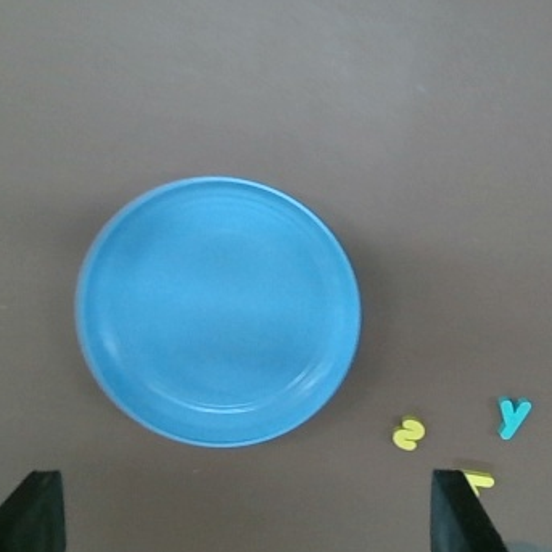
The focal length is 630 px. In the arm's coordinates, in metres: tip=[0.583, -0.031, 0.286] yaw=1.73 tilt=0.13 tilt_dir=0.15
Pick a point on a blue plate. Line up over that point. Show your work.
Blue plate: at (216, 293)
Going straight down, the gripper lands at: (274, 248)
Offset right in the image ≈ -0.043 m
Offset up in the image ≈ -0.033 m
Image right, in the arm's axes = (cos(yaw), sin(yaw)) = (cos(1.73), sin(1.73)) = (-0.159, 0.987)
Image up, in the arm's axes = (-sin(yaw), cos(yaw)) = (-0.987, -0.159)
Move = offset right * image right + offset up * image up = -0.043 * (-0.159, 0.987) + (-0.033) * (-0.987, -0.159) = (0.039, -0.037) m
Goal = tip + move = (0.583, -0.031) + (0.039, -0.037) = (0.622, -0.068) m
Distance to move = sqrt(0.039^2 + (-0.037)^2) = 0.054 m
Lined up to begin with (within 0.02 m)? 0.054 >= 0.02, so no
